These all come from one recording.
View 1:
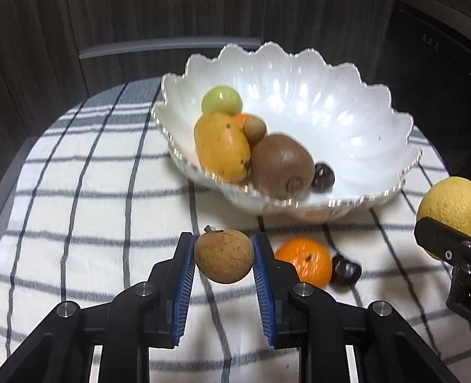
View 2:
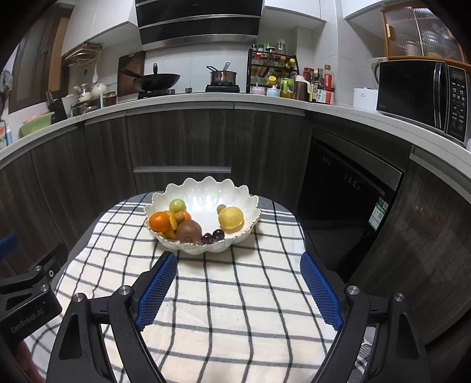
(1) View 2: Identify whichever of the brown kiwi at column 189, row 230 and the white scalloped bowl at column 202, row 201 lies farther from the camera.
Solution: It would be the white scalloped bowl.
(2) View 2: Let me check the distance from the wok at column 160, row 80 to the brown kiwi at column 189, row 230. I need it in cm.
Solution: Approximately 100.2 cm.
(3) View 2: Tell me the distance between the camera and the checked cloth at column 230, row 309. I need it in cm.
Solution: Around 27.4 cm.
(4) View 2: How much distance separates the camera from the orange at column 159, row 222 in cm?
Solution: Maybe 35.3 cm.
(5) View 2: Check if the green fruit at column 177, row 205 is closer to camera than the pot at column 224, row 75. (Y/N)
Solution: Y
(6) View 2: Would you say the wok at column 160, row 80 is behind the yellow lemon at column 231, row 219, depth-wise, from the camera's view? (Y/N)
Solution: Y
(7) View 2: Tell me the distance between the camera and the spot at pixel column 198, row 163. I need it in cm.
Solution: Roughly 94.3 cm from the viewpoint.
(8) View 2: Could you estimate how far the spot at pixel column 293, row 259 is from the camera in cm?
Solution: Maybe 37.8 cm.
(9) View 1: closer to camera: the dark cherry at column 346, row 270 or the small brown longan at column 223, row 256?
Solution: The nearer one is the small brown longan.
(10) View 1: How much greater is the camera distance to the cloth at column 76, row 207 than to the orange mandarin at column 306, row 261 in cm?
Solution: That's about 5.4 cm.
